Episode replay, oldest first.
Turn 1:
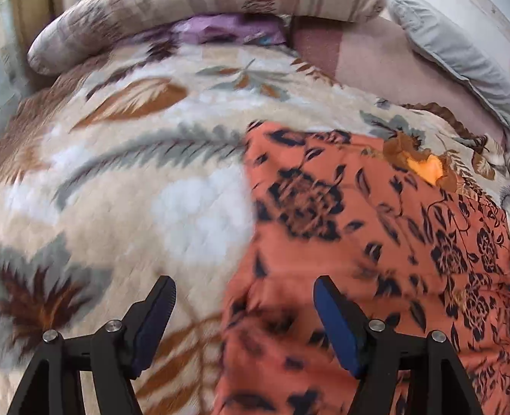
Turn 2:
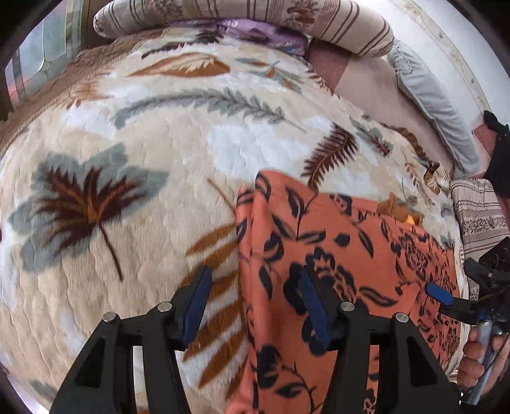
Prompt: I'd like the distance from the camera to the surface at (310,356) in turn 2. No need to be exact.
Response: Looks like 10 cm.

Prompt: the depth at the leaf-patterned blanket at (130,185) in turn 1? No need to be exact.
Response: Close to 18 cm.

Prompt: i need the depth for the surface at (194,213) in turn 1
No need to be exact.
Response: I'd say 18 cm.

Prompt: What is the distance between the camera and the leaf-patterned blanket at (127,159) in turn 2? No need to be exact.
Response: I'd estimate 14 cm.

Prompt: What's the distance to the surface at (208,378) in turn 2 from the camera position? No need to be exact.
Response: Close to 9 cm.

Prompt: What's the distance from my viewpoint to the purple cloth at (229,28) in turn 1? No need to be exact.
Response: Around 32 cm.

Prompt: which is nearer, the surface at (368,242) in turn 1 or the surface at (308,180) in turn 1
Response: Looks like the surface at (368,242) in turn 1.

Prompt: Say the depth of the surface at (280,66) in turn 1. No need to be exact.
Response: Depth: 37 cm.

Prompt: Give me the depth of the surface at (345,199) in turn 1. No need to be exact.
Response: Depth: 19 cm.

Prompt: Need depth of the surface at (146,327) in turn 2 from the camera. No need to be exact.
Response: Maybe 6 cm.

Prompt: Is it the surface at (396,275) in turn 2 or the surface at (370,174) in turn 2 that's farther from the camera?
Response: Farther: the surface at (370,174) in turn 2

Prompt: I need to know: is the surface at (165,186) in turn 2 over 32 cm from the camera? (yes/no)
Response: No.

